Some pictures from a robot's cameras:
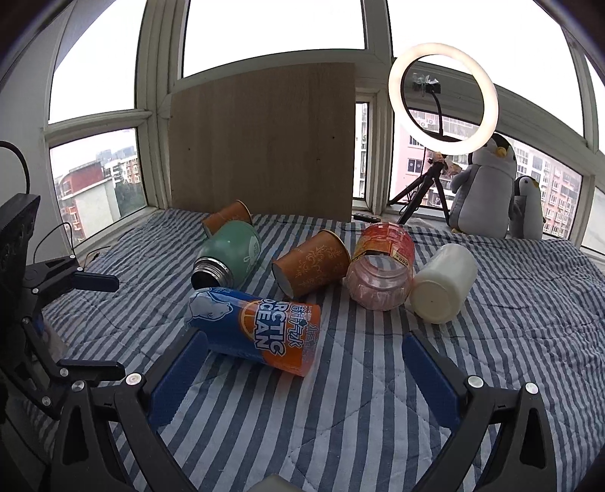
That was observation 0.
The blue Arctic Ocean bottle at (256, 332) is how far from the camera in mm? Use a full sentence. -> Along the camera's viewing axis, the blue Arctic Ocean bottle at (256, 332) is 183 mm out.
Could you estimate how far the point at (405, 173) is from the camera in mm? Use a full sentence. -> From the look of it, the point at (405, 173) is 573 mm from the camera.
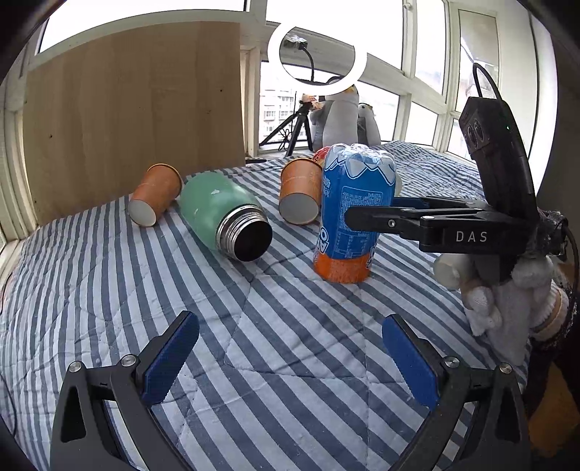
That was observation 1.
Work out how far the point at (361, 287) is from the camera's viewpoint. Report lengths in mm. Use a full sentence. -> The z-distance from the camera to the point at (361, 287) is 214 mm.
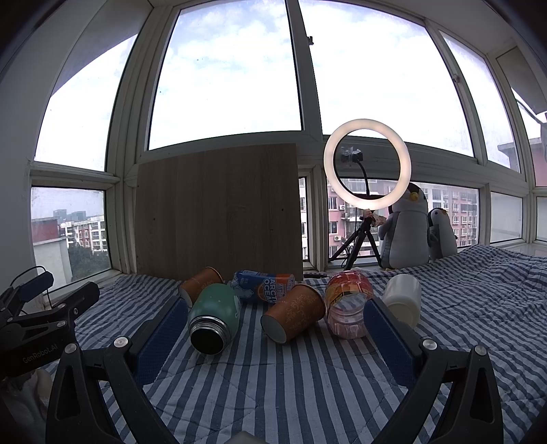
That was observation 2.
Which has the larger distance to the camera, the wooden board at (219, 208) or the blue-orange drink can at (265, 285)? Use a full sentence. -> Depth comparison of the wooden board at (219, 208) and the blue-orange drink can at (265, 285): the farther is the wooden board.
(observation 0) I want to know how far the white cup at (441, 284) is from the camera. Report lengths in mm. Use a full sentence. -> Seen from the camera, the white cup at (441, 284) lies at a depth of 222 mm.
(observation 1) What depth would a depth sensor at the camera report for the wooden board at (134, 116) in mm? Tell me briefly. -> The wooden board at (134, 116) sits 321 mm from the camera.
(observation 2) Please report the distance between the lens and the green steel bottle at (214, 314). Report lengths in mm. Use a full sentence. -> The green steel bottle at (214, 314) lies at roughly 262 mm from the camera.
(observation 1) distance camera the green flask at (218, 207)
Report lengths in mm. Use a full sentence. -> The image puts the green flask at (218, 207) at a depth of 209 mm.
